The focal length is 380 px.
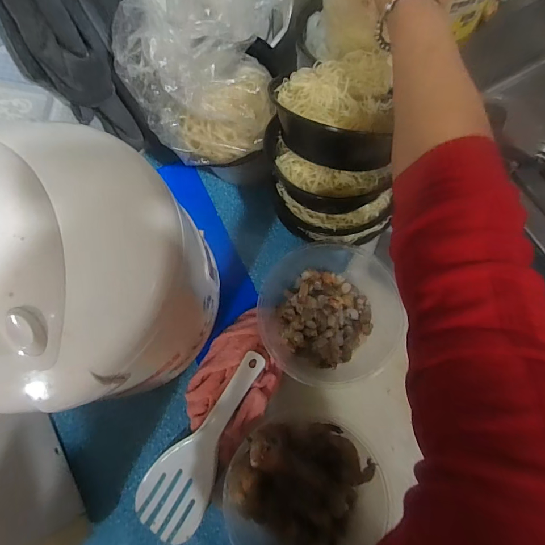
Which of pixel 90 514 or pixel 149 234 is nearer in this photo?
pixel 149 234

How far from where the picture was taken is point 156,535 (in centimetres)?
47.3

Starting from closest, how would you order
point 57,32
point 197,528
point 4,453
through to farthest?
point 57,32, point 4,453, point 197,528

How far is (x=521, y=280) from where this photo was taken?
0.22m

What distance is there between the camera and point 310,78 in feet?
1.32

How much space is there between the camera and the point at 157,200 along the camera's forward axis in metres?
0.32

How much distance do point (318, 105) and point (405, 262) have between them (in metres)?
0.21

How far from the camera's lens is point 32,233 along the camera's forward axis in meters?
0.28

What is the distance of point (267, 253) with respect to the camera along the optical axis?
1.846 ft

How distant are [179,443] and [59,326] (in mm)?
279

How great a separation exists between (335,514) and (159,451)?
0.778 feet

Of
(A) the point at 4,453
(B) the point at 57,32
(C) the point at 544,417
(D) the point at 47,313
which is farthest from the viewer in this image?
(A) the point at 4,453

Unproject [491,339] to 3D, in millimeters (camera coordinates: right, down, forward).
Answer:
(116, 35, 200)

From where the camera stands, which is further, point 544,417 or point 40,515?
point 40,515

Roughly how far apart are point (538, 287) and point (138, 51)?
14.91 inches

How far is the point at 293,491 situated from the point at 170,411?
207mm

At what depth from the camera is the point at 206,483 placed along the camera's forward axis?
0.47 metres

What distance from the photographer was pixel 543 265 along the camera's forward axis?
0.51 meters

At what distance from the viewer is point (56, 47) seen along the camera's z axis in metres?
0.35

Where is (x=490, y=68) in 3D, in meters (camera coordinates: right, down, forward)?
(0.416, -0.390, 0.721)

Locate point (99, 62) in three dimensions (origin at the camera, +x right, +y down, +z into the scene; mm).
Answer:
(-175, -213, 381)

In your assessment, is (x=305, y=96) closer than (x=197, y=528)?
Yes

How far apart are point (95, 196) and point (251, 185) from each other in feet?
1.01
